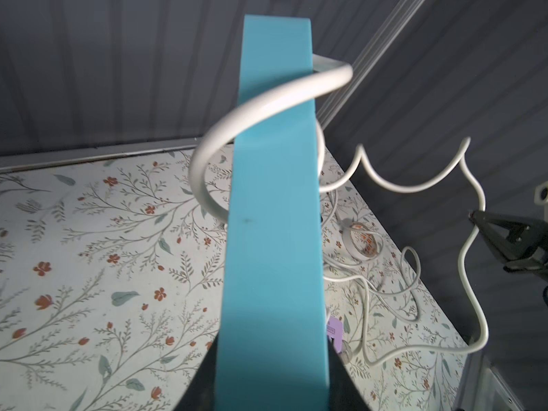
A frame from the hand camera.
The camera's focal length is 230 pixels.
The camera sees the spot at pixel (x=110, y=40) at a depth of thirty centimetres.
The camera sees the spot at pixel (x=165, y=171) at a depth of forty-three centimetres.
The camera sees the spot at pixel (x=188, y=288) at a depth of thirty-five centimetres.
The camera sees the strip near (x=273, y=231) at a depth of eight centimetres.
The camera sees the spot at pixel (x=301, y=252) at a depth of seven centimetres.
